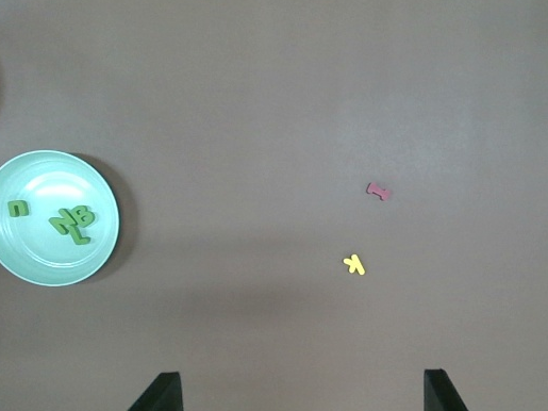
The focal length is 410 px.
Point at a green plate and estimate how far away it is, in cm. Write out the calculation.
Pixel: (36, 248)
Endpoints: (53, 151), (53, 285)
Span in pixels = 285 - 151 = 134 px
True span ≈ 18.6 cm
Depth = focal length × true span / span in pixels = 410 × 18.6 / 134 = 56.9 cm
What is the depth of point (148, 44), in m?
0.558
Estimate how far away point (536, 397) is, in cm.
62.1
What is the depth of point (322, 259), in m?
0.595
